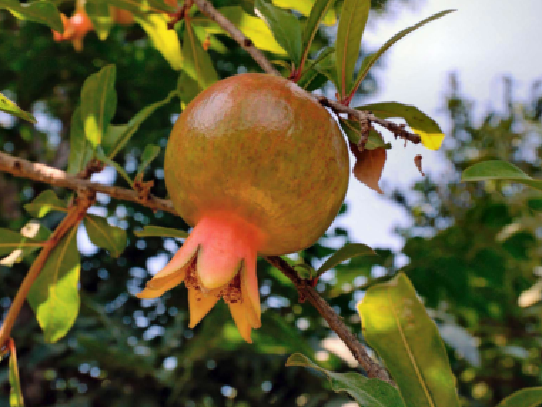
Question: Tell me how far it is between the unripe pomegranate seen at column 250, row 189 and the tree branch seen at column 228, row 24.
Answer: 80 mm

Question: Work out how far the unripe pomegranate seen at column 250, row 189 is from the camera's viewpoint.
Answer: 221 mm

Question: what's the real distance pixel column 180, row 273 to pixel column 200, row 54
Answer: 154 mm

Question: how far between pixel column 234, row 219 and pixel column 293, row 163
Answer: 25 mm

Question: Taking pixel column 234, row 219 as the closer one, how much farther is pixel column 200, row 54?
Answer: 134 mm

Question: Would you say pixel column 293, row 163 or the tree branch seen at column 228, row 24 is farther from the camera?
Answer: the tree branch seen at column 228, row 24

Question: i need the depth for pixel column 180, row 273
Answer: 232 mm

